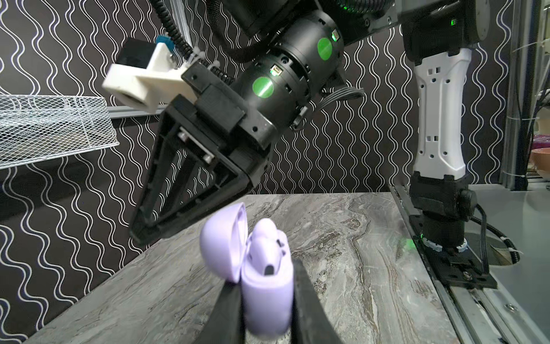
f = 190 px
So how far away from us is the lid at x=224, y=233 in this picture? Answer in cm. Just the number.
7.4
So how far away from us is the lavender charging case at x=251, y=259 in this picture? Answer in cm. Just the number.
7.6
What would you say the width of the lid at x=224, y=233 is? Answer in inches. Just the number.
0.7
